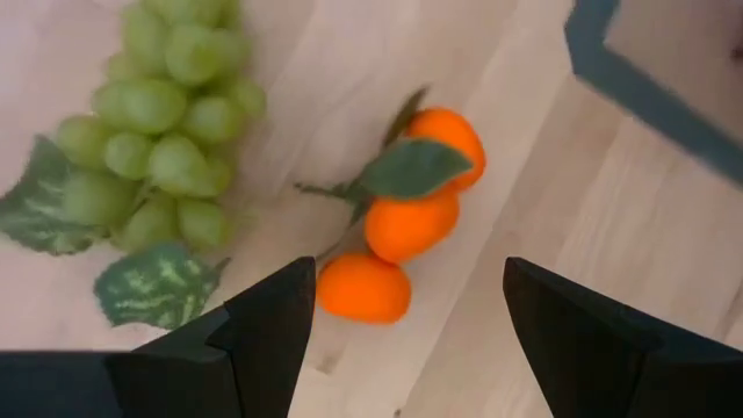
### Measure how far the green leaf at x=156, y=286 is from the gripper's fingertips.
About 9.8 centimeters.

